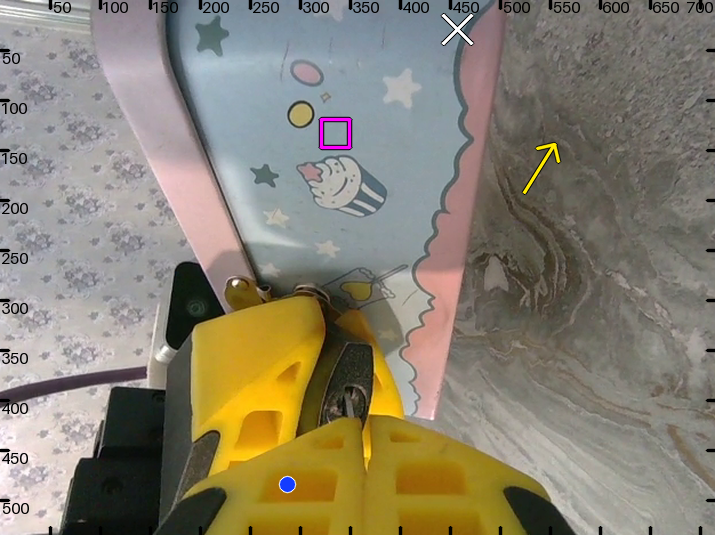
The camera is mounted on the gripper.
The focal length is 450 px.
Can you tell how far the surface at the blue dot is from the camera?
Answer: 2.9 inches
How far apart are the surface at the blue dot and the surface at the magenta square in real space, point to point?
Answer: 2.5 inches
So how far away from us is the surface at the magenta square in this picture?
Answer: 3.4 inches
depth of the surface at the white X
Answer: 2.7 inches
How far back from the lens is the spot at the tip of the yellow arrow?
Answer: 7.3 inches
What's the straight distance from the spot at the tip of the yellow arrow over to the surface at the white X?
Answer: 5.3 inches
